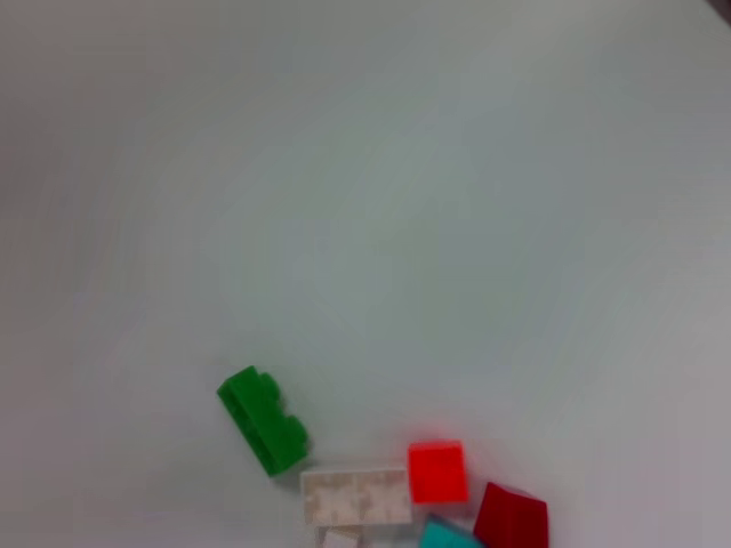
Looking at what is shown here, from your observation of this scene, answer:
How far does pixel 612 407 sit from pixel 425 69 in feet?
0.38

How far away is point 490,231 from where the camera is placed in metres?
0.21

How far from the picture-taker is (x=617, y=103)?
20.7cm

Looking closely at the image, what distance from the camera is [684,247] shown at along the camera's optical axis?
203 millimetres

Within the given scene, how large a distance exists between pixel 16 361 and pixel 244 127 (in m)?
0.11

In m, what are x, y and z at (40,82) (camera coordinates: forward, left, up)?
(0.230, 0.104, 0.064)

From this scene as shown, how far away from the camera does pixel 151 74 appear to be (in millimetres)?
225

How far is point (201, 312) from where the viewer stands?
0.22 metres

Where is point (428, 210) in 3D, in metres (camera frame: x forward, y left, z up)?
(0.213, -0.022, 0.021)

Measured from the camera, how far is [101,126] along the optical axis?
0.745ft

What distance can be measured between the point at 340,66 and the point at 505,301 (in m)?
0.09

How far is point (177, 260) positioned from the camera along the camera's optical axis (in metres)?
0.22

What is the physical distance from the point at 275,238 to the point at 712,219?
0.13 metres

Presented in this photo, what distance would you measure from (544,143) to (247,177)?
9.2cm

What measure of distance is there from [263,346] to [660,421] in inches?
4.71

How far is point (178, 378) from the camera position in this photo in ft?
0.72

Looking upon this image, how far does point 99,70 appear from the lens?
0.747 ft

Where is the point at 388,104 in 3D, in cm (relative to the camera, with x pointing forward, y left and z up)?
(21.6, -0.9, 5.4)
